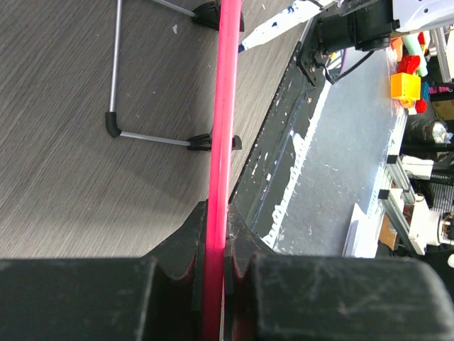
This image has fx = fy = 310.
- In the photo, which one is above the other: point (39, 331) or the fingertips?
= The fingertips
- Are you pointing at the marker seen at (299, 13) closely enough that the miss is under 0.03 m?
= No
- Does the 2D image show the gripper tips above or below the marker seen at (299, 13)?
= Below
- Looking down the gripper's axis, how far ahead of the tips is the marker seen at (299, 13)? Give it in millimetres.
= 61
